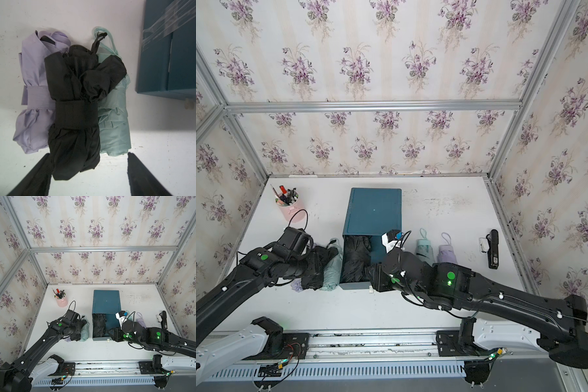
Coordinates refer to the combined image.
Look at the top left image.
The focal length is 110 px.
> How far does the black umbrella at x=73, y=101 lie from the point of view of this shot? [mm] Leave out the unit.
127
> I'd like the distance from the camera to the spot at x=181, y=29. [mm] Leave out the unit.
150
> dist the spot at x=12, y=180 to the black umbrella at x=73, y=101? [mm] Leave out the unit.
189
